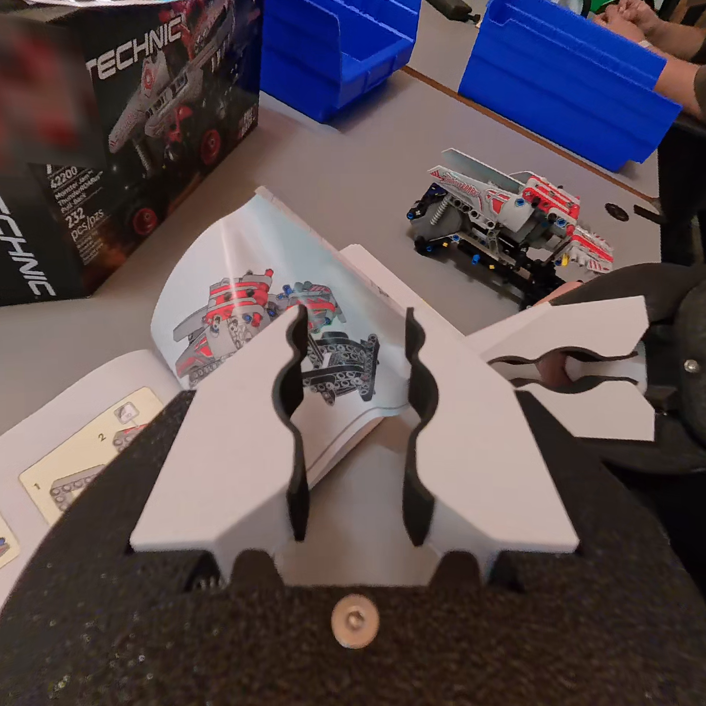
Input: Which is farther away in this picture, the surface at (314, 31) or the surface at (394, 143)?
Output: The surface at (394, 143)
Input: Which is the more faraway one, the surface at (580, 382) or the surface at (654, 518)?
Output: The surface at (580, 382)
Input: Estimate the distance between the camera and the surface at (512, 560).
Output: Approximately 6 centimeters
